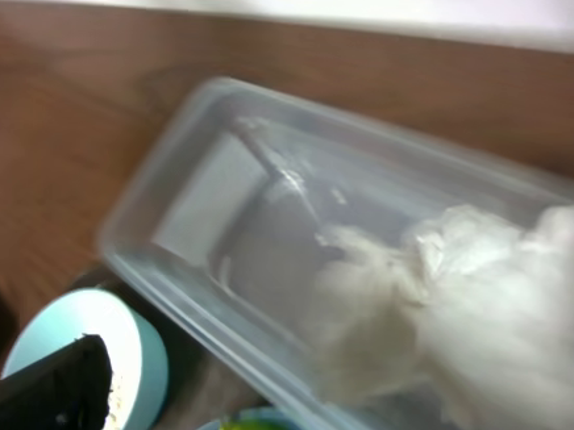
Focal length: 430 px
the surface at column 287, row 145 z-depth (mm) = 348
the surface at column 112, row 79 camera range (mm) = 495
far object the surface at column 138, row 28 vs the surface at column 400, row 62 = surface at column 138, row 28
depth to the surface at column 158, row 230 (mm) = 282
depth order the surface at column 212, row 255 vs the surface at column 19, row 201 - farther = surface at column 19, row 201
